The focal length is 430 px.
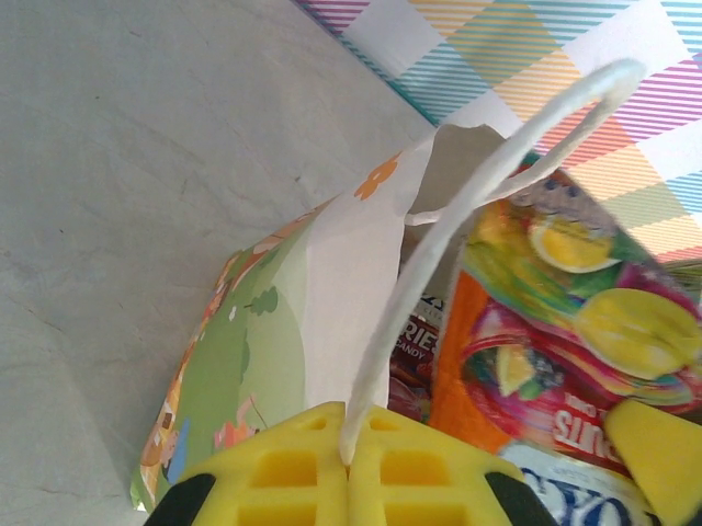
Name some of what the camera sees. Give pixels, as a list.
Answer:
- cord handle [465, 204]

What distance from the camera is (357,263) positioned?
0.466 ft

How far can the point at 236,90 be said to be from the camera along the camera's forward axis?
1.332 ft

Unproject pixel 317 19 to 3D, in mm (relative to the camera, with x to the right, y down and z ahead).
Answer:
(-32, -290, 505)

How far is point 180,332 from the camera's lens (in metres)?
0.337

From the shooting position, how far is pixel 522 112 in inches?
21.35

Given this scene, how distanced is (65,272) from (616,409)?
1.092 ft

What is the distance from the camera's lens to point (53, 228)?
30.0 centimetres

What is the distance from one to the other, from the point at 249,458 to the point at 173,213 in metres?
0.317

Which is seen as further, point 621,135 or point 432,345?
point 621,135

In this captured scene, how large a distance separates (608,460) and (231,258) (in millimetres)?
290

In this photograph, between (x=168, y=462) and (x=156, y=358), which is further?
(x=156, y=358)

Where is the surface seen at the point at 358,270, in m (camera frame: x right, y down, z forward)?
(0.004, 0.002, 0.140)

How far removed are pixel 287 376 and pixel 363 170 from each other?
358 mm

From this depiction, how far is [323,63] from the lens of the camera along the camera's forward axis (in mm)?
478

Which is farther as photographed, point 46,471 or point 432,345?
point 46,471

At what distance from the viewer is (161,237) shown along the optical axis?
0.342 metres

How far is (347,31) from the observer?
51.0cm
